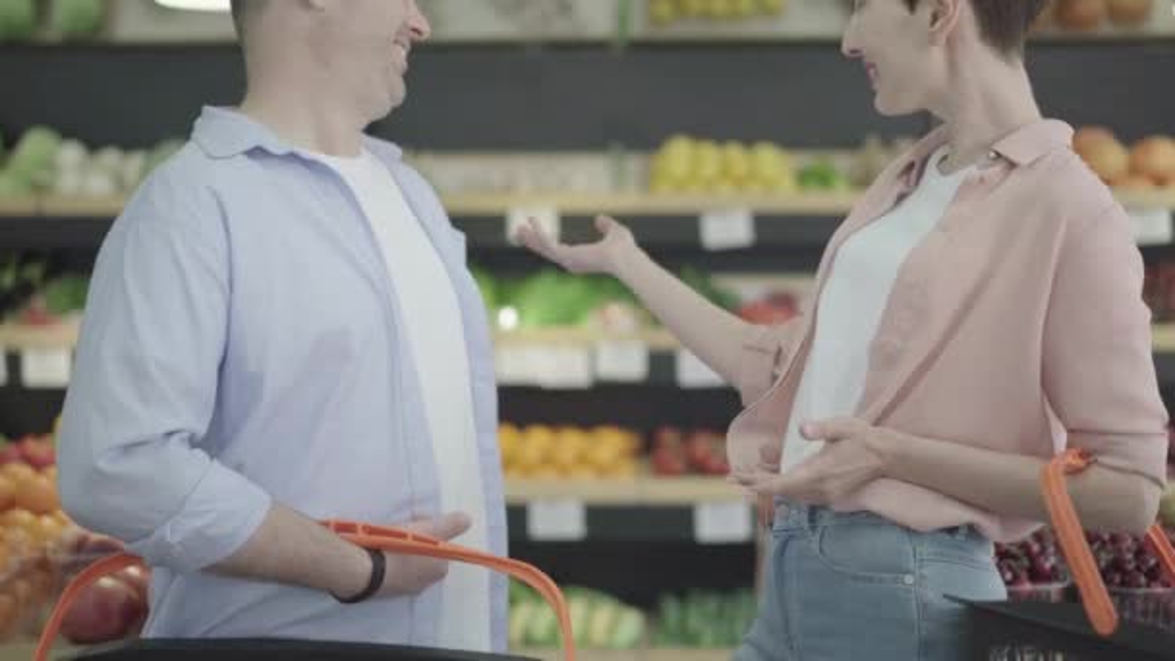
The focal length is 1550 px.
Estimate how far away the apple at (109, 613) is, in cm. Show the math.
Edge pixels: (66, 612), (146, 612)
Real span ≈ 12.1 cm
Apparent span = 146 − 66 = 80 px
Depth = focal length × real span ÷ apparent span = 1550 × 12.1 ÷ 80 = 234.4 cm
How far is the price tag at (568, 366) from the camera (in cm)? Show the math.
Edge pixels: (538, 368), (592, 368)
Real span ≈ 15.5 cm
Apparent span = 592 − 538 = 54 px
Depth = focal length × real span ÷ apparent span = 1550 × 15.5 ÷ 54 = 444.9 cm
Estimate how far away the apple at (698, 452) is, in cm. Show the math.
Edge pixels: (696, 431), (698, 473)
Real span ≈ 12.7 cm
Apparent span = √((698 − 696)² + (473 − 431)²) = 42 px
Depth = focal length × real span ÷ apparent span = 1550 × 12.7 ÷ 42 = 468.7 cm
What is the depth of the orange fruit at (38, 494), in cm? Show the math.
Edge pixels: (15, 496), (58, 496)
Real span ≈ 8.2 cm
Apparent span = 58 − 15 = 43 px
Depth = focal length × real span ÷ apparent span = 1550 × 8.2 ÷ 43 = 295.6 cm
